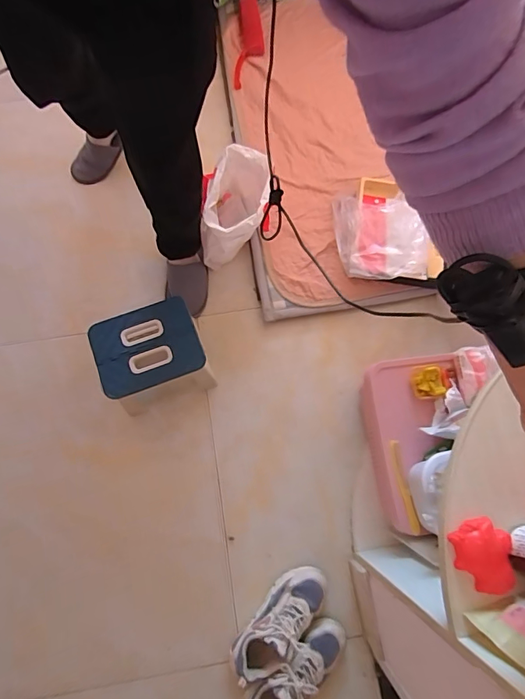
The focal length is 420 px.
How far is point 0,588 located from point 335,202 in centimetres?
133.3

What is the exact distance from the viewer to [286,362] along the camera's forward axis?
44.61 inches

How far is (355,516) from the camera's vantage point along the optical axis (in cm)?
102.3

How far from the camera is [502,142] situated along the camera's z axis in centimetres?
23.4

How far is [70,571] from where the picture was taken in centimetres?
104.8

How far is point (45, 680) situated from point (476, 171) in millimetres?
1289

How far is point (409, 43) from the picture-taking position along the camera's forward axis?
19.6cm

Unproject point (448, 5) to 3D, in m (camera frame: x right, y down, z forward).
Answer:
(0.082, -0.152, 0.186)

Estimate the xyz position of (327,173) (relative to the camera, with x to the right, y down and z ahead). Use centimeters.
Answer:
(19.7, -53.4, 127.5)

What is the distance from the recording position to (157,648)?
958 millimetres

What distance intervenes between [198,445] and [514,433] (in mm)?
727

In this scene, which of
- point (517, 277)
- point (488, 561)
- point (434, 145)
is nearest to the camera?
point (434, 145)

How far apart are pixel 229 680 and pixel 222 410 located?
593 millimetres

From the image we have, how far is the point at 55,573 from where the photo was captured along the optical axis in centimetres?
104.9

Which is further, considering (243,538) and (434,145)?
(243,538)

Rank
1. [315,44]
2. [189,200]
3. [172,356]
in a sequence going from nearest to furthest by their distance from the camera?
[189,200] < [172,356] < [315,44]

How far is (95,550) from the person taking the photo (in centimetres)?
106.0

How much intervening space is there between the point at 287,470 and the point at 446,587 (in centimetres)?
57.8

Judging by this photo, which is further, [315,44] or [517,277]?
[315,44]

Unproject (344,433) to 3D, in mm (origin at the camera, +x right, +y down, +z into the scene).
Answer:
(210, 214, 1071)

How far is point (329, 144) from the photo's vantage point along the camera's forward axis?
1310 millimetres

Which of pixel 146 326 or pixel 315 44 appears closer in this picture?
pixel 146 326

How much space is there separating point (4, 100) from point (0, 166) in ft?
0.774
